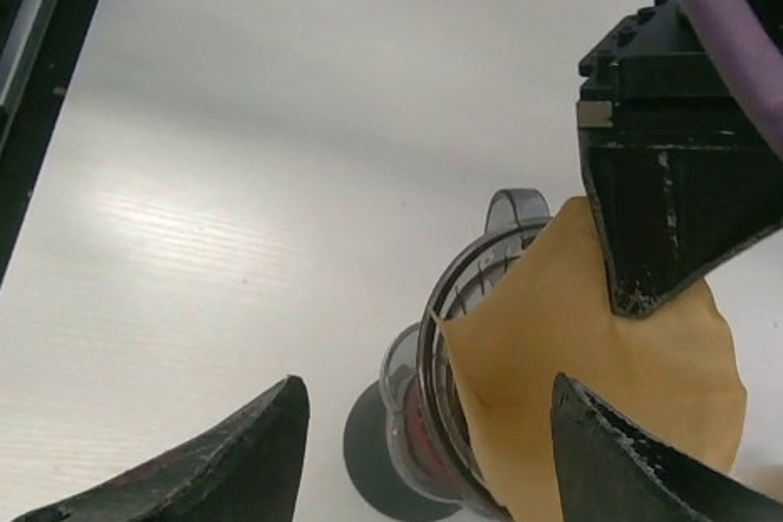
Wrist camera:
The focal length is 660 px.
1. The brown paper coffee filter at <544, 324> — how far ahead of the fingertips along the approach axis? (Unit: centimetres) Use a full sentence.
To be level with the brown paper coffee filter at <544, 324>, the gripper must still advance 6.4 cm.
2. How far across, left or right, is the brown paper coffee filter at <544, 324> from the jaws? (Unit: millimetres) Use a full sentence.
The left-right offset of the brown paper coffee filter at <544, 324> with respect to the end effector is 38 mm to the right.
